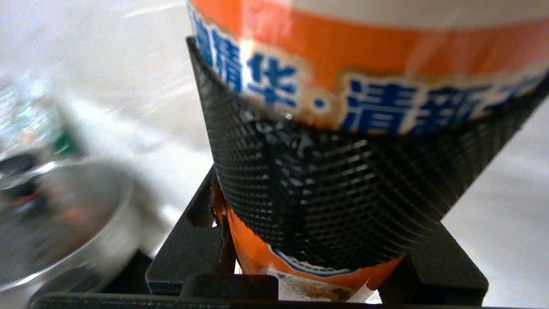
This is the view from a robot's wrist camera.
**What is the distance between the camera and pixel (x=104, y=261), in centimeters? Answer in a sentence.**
From the viewpoint of this photo, pixel (x=104, y=261) is 41.5 cm away.

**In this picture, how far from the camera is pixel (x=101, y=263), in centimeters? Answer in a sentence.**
In this image, the depth of pixel (x=101, y=263) is roughly 41.0 cm.

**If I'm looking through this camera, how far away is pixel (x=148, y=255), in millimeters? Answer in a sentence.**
Pixel (x=148, y=255) has a depth from the camera of 489 mm.

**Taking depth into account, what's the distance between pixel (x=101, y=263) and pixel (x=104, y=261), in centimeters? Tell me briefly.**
Straight-line distance, pixel (x=101, y=263) to pixel (x=104, y=261): 0.6 cm.

